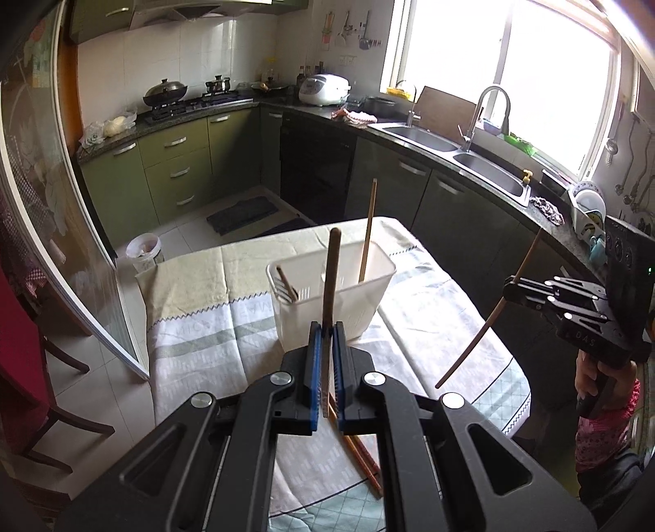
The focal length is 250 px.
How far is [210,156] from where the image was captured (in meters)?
1.46

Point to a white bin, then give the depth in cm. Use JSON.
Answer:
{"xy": [143, 249], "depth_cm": 126.0}

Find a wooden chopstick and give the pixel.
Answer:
(330, 270)

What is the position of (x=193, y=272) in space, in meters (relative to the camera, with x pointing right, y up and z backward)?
(-0.262, -0.009, -0.452)

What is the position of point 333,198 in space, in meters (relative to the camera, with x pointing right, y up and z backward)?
(0.044, 0.399, -1.400)

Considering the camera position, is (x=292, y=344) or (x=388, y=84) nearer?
(x=292, y=344)

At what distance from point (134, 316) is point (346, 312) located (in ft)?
4.44

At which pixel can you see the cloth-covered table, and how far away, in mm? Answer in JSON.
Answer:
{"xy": [430, 327], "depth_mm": 419}

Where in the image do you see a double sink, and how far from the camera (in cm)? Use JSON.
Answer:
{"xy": [422, 137], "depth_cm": 117.6}

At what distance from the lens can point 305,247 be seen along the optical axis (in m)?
0.53

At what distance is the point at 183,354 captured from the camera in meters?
0.34

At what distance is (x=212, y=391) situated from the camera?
1.001ft

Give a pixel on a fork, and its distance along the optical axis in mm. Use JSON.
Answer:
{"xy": [285, 284], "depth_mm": 261}

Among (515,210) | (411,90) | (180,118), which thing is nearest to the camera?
(515,210)

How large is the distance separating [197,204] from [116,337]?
1.17m

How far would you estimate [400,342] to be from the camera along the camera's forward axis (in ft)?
1.29

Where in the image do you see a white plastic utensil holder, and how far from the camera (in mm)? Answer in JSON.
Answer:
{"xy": [359, 308], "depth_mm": 313}

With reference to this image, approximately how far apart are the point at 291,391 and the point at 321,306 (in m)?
0.19

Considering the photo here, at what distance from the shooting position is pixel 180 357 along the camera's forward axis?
0.33 meters

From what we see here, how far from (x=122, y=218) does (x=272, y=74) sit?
1.65 m

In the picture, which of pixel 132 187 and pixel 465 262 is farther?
pixel 132 187

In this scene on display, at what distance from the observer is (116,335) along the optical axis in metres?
0.76

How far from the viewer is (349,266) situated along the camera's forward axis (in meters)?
0.33
